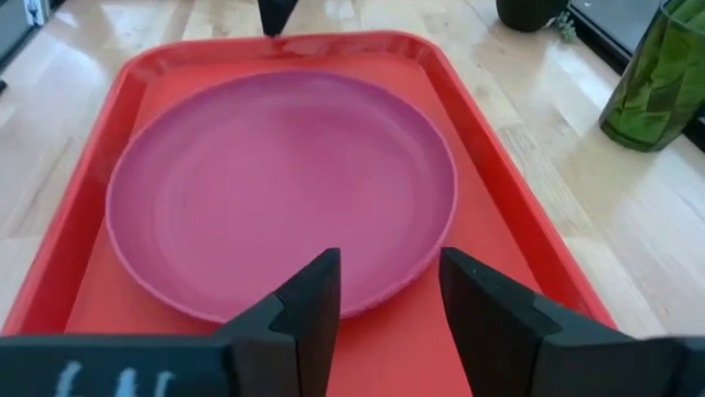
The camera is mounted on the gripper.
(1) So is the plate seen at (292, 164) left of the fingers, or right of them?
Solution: left
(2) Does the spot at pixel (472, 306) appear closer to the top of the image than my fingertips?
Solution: no
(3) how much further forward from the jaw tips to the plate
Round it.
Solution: 21 cm
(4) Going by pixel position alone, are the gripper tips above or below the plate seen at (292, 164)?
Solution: below
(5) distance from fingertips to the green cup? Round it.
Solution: 34 cm
